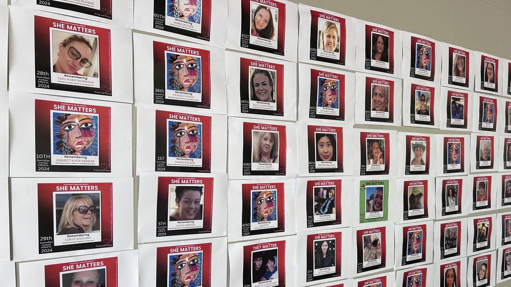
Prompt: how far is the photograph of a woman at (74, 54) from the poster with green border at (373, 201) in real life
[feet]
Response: 3.6 ft

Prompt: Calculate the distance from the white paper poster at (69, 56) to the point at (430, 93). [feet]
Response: 4.4 ft

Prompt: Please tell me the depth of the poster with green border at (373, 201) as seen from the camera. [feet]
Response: 5.2 ft

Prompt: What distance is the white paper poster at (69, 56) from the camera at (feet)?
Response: 3.5 ft

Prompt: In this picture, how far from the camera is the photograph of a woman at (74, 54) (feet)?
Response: 3.5 ft

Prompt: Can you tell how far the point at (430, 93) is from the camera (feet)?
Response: 5.7 ft

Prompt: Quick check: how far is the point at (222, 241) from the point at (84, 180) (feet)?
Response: 1.4 ft

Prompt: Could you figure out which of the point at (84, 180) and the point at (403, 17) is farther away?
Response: the point at (403, 17)

